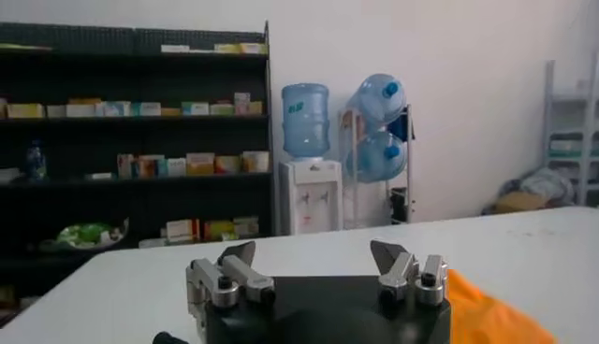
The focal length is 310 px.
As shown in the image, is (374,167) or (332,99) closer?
(374,167)

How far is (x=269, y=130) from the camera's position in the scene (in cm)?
179.1

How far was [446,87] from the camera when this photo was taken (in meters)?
2.143

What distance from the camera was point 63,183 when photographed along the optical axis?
4.935ft

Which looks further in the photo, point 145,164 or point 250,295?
point 145,164

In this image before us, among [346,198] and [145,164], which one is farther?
[346,198]

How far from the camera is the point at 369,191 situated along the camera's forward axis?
207.8cm

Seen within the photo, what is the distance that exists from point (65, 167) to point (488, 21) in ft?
9.471

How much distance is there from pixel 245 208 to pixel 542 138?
2.311 metres

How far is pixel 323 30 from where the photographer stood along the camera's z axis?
1924mm

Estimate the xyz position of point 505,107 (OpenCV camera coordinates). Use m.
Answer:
(1.522, -0.486, 2.263)

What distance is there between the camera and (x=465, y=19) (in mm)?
2116

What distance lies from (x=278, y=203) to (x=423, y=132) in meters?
1.139

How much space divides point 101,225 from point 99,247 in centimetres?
13.2

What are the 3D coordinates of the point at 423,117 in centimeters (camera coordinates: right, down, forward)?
(85.1, -39.0, 212.9)

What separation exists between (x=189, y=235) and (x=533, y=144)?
8.439ft

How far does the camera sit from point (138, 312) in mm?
392

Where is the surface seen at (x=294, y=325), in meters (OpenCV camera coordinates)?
(-0.003, 0.067, 0.134)

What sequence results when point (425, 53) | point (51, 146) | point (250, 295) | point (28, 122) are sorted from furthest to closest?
1. point (425, 53)
2. point (51, 146)
3. point (28, 122)
4. point (250, 295)

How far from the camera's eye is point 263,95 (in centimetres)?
188.1

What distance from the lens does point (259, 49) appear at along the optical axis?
1688mm

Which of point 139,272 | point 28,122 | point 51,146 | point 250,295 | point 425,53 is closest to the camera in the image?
point 250,295

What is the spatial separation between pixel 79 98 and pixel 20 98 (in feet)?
1.308
